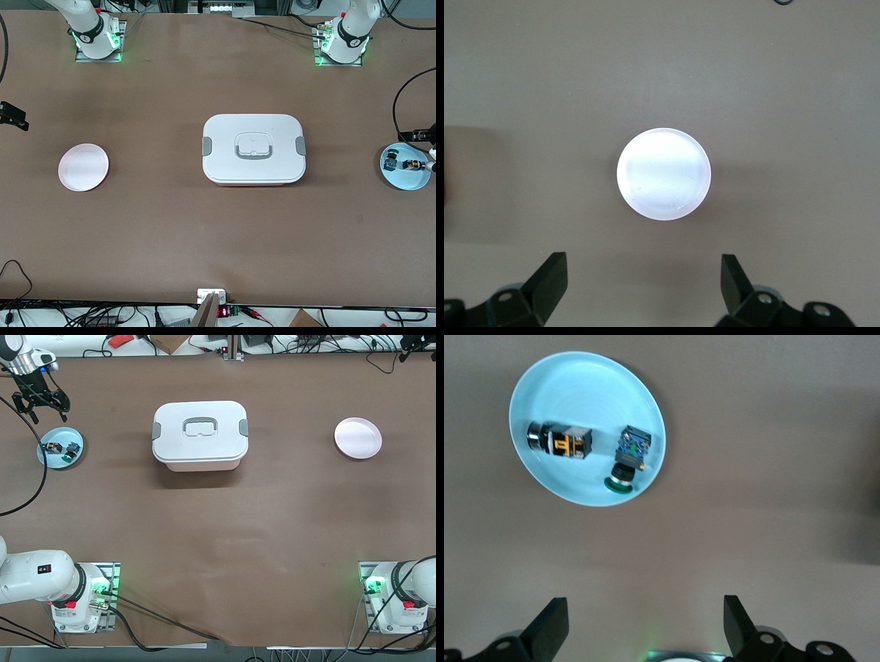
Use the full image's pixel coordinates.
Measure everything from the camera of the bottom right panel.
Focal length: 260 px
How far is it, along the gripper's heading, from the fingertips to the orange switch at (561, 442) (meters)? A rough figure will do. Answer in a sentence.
Depth-wise, along the approach, the orange switch at (561, 442) lies in front of the fingers by 0.14 m.
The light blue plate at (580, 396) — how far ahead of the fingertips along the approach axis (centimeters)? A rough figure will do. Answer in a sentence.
Along the gripper's pointing direction, the light blue plate at (580, 396) lies ahead of the fingertips by 16 cm.
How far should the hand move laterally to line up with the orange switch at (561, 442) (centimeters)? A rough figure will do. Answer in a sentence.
The lateral shift required before the jaws line up with the orange switch at (561, 442) is 11 cm to the left.
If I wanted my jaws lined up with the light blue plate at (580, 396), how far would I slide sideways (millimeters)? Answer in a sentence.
For the fingers to line up with the light blue plate at (580, 396), the hand should shift 87 mm to the left.
